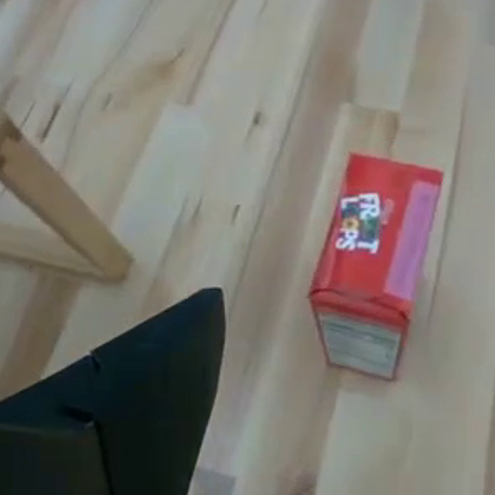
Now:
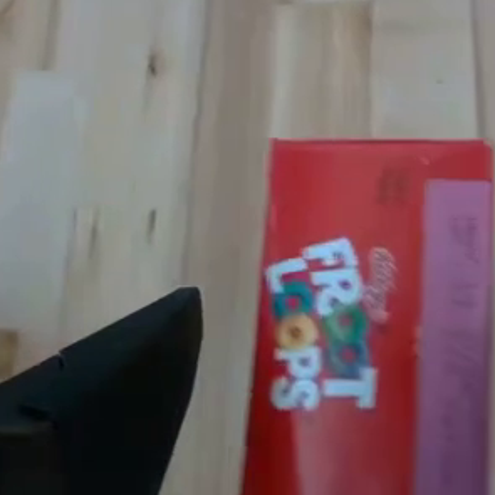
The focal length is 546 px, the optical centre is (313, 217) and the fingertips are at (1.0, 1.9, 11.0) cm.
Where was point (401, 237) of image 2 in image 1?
[399, 197]
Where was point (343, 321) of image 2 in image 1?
[369, 222]
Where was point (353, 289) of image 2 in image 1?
[376, 212]
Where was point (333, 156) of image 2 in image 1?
[377, 166]
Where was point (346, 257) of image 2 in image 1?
[375, 200]
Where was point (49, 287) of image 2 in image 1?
[161, 236]
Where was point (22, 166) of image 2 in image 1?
[159, 160]
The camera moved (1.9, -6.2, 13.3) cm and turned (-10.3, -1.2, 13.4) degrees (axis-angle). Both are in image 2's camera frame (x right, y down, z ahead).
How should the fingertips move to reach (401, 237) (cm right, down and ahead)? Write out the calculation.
In image 1: (399, 197)
Lens distortion: small
Corrected for the turn = (399, 197) rotated by (10.3, 1.2, -13.4) degrees = (394, 76)
Disparity in y = 76 - 237 = -161 px
Pixels from centre = 76 - 217 = -141 px
Depth = (focal length * move down - pixels from centre * move ahead) / disparity = (546 * (-6.2) - (-141) * 13.3) / (-161) = (-3385.2 - (-1875.3)) / (-161) = -1509.9 / (-161) = 9.4 cm
Right of the camera = (x - centre x) * depth / focal length = (401 - 313) * 9.4 / 546 = 1.5 cm
Down from the camera = (y - centre y) * depth / focal length = (237 - 217) * 9.4 / 546 = 0.3 cm
From the fingertips = (right, down, depth) - fingertips = (1.5, 0.3, 9.4) - (1.0, 1.9, 11.0) = (0.5, -1.6, -1.6) cm
Would the fingertips close on that exact spot? no
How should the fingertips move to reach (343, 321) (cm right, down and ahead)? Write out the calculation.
In image 1: (369, 222)
Lens distortion: small
Corrected for the turn = (369, 222) rotated by (10.3, 1.2, -13.4) degrees = (370, 109)
Disparity in y = 109 - 321 = -212 px
Pixels from centre = 109 - 217 = -108 px
Depth = (focal length * move down - pixels from centre * move ahead) / disparity = (546 * (-6.2) - (-108) * 13.3) / (-212) = (-3385.2 - (-1436.4)) / (-212) = -1948.8 / (-212) = 9.2 cm
Right of the camera = (x - centre x) * depth / focal length = (343 - 313) * 9.2 / 546 = 0.5 cm
Down from the camera = (y - centre y) * depth / focal length = (321 - 217) * 9.2 / 546 = 1.8 cm
From the fingertips = (right, down, depth) - fingertips = (0.5, 1.8, 9.2) - (1.0, 1.9, 11.0) = (-0.5, -0.1, -1.8) cm
Would the fingertips close on that exact spot? yes
